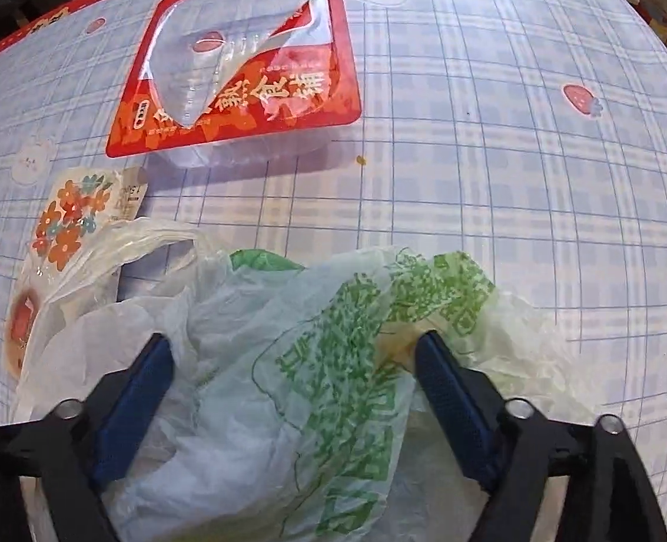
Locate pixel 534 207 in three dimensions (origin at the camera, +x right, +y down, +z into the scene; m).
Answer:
(0.108, -0.031, 0.169)

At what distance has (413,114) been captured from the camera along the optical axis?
7.40 inches

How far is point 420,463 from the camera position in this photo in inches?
5.62

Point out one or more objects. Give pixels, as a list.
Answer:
- crumpled green-printed plastic bag (324, 377)
- red-rimmed tray (235, 63)

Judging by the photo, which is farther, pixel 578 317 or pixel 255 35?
pixel 255 35

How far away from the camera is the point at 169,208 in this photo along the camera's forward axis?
0.194 metres

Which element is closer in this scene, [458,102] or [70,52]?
[458,102]

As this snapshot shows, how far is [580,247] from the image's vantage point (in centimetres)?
16.1

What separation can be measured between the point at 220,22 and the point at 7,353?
0.292 meters

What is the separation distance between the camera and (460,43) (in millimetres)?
196

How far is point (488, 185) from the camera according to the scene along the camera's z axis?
17.4 cm

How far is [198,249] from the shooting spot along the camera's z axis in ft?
0.595

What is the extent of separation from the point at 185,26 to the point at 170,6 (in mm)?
27

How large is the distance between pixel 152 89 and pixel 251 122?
2.71 inches

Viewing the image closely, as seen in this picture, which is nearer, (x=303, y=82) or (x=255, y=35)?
(x=303, y=82)

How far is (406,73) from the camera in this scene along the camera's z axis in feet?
0.639

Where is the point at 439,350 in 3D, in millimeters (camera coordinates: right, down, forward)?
(31, 23, 102)

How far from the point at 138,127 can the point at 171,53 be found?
0.064 meters
